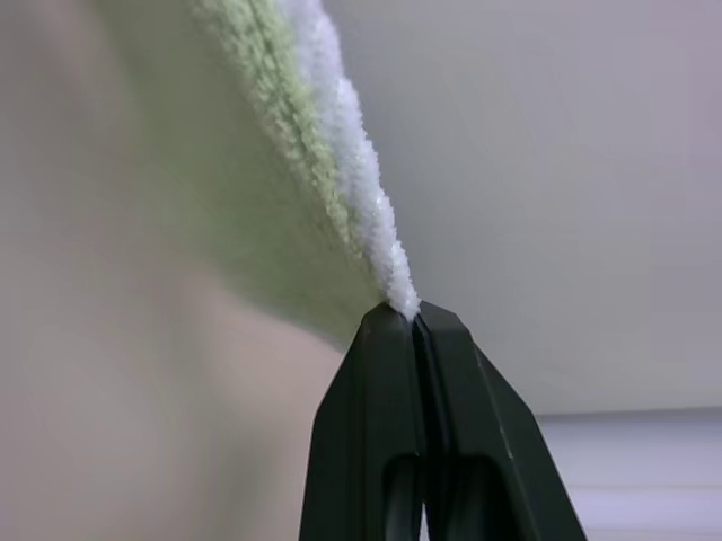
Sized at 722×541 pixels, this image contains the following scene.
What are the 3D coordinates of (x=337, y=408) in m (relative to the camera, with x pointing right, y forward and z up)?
(-0.003, 0.071, -0.022)

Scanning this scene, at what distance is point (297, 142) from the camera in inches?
3.04

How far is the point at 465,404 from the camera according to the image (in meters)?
0.06

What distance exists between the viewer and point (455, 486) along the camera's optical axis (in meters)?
0.06

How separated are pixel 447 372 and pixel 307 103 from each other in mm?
47

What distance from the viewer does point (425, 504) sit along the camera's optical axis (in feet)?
0.22

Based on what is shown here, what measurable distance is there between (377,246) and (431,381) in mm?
23

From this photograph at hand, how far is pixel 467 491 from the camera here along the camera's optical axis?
0.06 metres

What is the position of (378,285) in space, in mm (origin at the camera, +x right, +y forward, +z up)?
(4, 76, -3)

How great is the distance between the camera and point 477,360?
70mm

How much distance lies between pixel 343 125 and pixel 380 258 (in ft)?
0.07

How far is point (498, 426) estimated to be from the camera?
0.06 meters

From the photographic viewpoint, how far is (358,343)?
0.249 feet

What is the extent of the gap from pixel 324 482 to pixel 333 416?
1.0 cm

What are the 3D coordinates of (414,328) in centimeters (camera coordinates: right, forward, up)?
(1.1, 8.1, -1.1)

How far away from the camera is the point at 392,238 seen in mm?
74
